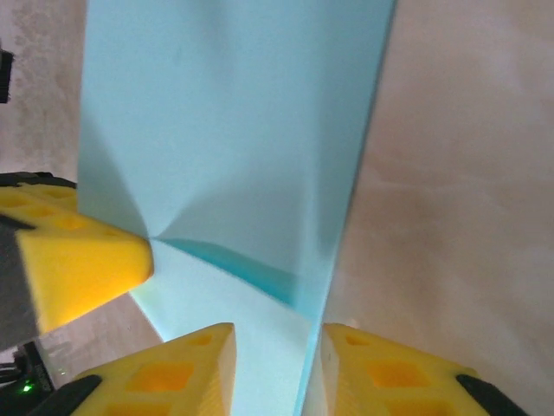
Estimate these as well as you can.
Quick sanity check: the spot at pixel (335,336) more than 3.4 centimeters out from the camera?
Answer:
yep
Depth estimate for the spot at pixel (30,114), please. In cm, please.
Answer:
33.5 centimeters
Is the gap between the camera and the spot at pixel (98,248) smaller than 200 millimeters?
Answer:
yep
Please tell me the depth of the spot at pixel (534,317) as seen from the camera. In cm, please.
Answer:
6.9 centimeters
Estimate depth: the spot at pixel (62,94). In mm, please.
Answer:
261 millimeters
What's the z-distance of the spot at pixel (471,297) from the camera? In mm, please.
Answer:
77 millimeters
